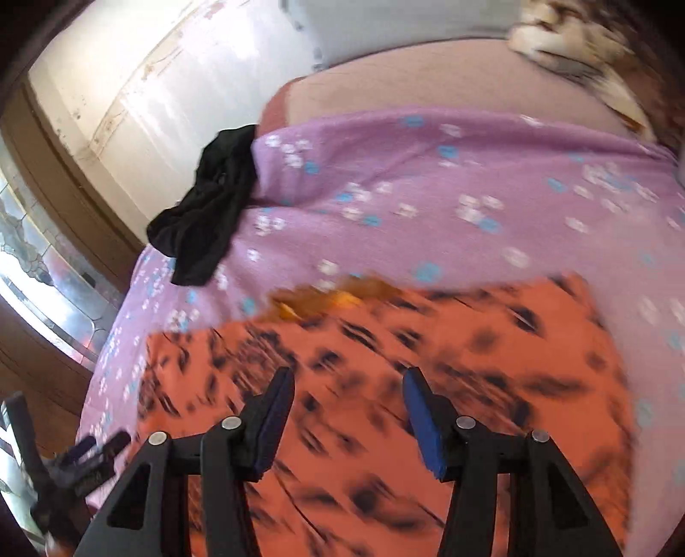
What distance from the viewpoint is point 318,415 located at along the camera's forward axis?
17.0 centimetres

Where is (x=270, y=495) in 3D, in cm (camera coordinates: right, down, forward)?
(-5.0, 12.6, 13.2)

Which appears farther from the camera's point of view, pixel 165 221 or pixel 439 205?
pixel 165 221

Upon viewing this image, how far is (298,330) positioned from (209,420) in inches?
4.62

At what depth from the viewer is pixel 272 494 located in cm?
13.3

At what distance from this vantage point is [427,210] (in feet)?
0.929

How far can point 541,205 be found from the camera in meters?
0.222

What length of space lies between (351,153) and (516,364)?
0.343m

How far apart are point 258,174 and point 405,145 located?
0.859 feet

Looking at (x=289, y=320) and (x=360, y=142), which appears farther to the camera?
(x=360, y=142)

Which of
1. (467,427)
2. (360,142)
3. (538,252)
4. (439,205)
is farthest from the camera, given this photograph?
(360,142)

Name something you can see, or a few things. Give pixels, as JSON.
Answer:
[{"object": "pale wall", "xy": [141, 94]}]

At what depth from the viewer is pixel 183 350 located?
25.5 centimetres

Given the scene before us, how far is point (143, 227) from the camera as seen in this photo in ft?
2.853

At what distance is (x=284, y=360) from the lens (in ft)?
0.696

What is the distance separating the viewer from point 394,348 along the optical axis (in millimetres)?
185

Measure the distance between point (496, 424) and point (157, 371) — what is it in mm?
335

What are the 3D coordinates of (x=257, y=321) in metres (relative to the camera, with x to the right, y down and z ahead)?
(-0.091, 0.019, 0.257)
